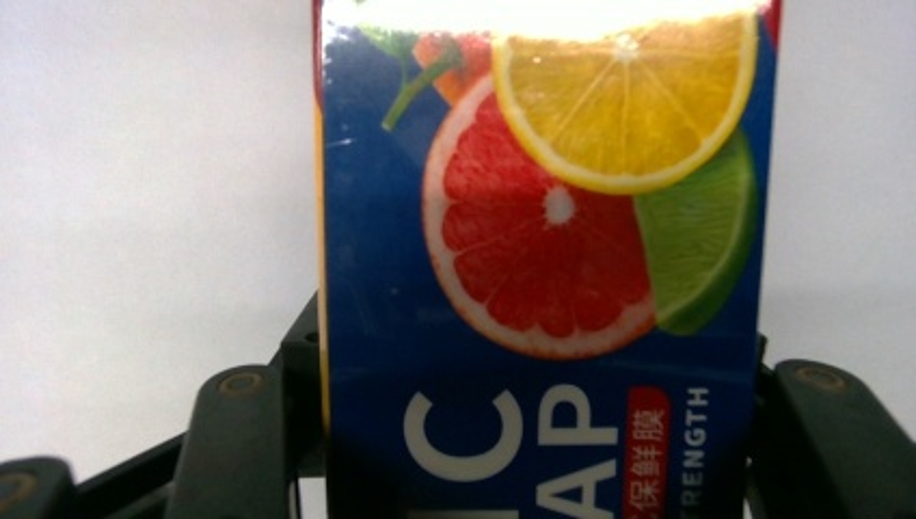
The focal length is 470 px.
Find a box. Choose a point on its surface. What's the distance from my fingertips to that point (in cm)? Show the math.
Where the fingertips would meet: at (494, 286), depth: about 11.2 cm
Box: at (545, 128), depth: about 5.2 cm
Ahead = object depth - fingertip depth = 5.2 - 11.2 = -6.0 cm
Right of the fingertips: about 0.1 cm
Down from the fingertips: about -2.1 cm
Distance = sqrt(ahead^2 + right^2 + down^2) = sqrt((-6.0)^2 + 0.1^2 + (-2.1)^2) = 6.4 cm
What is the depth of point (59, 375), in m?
0.114
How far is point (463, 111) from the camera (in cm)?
5.2
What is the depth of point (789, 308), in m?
0.118
